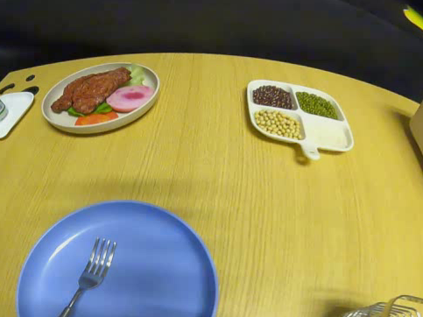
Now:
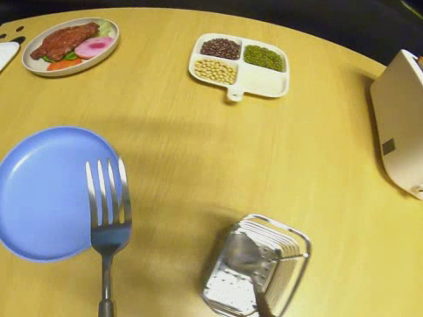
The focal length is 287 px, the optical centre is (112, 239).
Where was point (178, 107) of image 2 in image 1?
[250, 169]
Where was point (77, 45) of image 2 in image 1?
[109, 95]
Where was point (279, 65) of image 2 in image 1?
[334, 112]
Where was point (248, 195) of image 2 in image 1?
[346, 269]
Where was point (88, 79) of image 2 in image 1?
[131, 137]
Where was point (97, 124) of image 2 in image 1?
[156, 196]
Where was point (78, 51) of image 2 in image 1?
[111, 102]
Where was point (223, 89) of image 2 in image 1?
[294, 146]
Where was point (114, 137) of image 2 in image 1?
[184, 213]
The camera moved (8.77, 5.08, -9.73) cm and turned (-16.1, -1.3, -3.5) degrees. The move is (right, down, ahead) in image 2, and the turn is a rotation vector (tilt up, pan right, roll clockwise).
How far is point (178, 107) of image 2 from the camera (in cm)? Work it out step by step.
Same point in image 1: (250, 169)
Lens distortion: too large to triangulate
Depth by eye ≈ 36.9 cm
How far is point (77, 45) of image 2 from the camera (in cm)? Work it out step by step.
Same point in image 1: (109, 95)
Lens distortion: too large to triangulate
Depth by eye ≈ 43.3 cm
